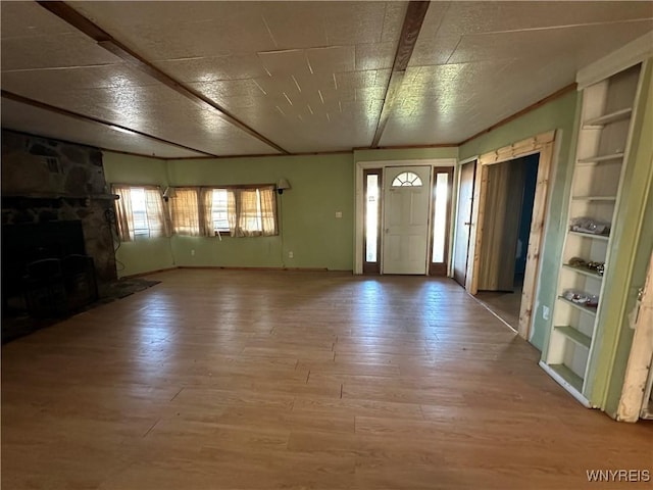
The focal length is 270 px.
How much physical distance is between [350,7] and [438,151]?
12.8 ft

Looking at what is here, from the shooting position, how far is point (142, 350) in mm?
2613

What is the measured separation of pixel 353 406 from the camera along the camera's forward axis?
187cm

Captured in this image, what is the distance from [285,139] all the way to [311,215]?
5.93 ft

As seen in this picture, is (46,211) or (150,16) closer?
(150,16)

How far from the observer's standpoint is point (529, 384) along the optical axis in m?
2.08

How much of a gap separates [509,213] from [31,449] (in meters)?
5.28

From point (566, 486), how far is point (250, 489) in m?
1.59

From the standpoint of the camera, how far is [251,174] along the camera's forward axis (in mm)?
5504

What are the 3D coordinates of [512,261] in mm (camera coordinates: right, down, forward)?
(2867, 259, 4102)

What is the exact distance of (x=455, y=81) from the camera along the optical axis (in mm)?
2094

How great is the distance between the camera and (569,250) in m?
2.10

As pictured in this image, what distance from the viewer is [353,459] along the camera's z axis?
149cm

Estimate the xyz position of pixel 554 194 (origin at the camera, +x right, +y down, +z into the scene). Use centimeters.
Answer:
(203, -45, 238)

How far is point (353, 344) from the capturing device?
2.68 m

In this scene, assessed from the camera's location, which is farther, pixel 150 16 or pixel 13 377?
pixel 13 377

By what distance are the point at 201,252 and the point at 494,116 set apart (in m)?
5.77

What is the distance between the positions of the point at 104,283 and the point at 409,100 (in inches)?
216

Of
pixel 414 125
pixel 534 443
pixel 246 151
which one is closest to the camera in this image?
pixel 534 443

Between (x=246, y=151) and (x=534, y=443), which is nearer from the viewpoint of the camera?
(x=534, y=443)

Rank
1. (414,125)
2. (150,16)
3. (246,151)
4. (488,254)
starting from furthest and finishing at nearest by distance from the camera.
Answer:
1. (246,151)
2. (488,254)
3. (414,125)
4. (150,16)

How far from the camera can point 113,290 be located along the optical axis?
4.38 meters

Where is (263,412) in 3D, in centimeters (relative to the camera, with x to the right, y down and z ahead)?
(-43, 115, 183)
